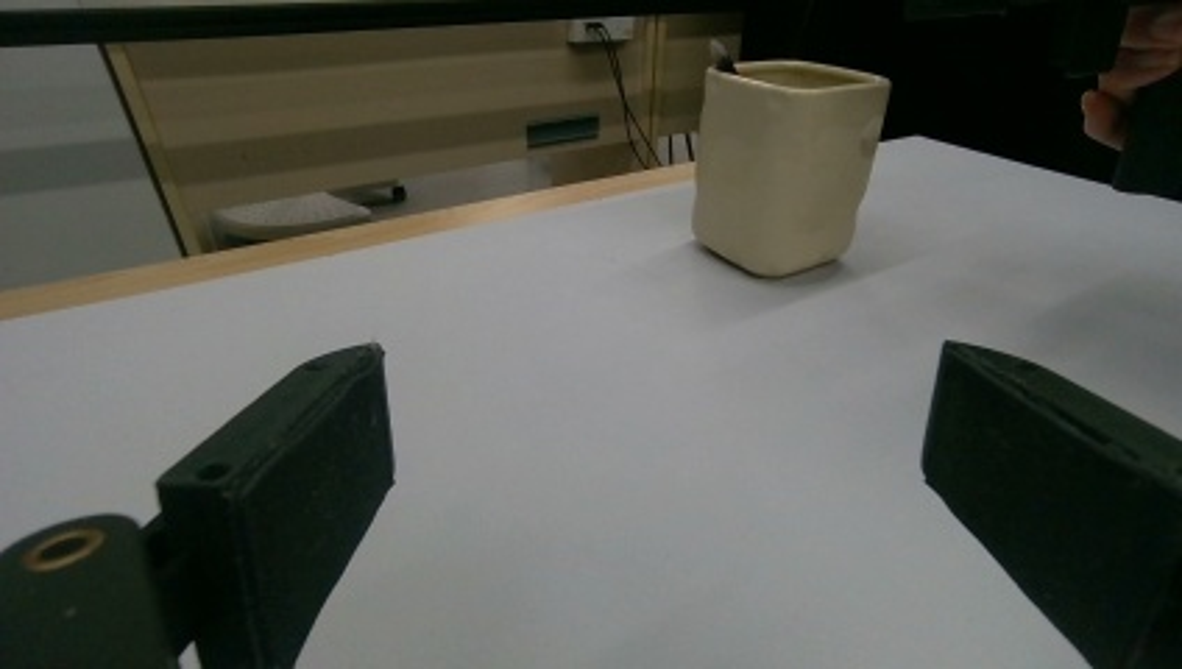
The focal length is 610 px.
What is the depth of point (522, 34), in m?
1.392
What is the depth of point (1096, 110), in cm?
27.7
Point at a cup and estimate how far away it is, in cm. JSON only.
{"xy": [793, 112], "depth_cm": 29.9}
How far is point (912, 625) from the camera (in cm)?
17.4
